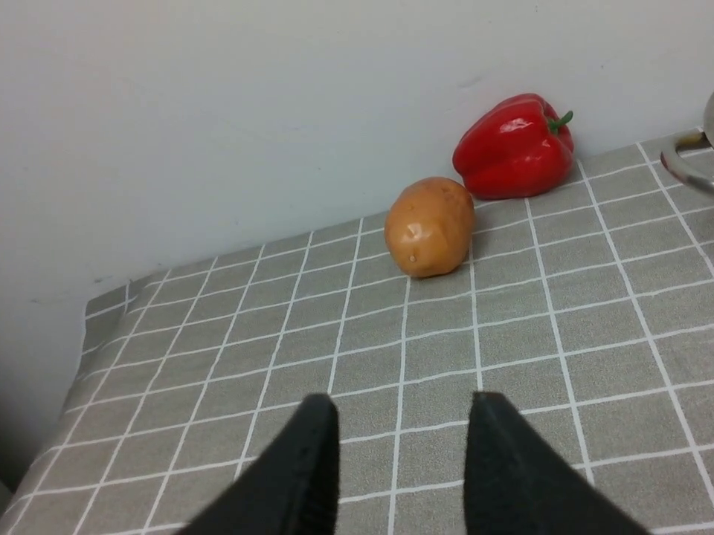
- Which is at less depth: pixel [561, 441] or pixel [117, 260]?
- Pixel [561, 441]
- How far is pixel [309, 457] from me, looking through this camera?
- Approx. 9.2 centimetres
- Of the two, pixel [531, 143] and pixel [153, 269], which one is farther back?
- Pixel [153, 269]
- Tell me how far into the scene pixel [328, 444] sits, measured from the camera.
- Approx. 10.0 centimetres
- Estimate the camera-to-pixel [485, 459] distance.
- Approx. 9.7 centimetres
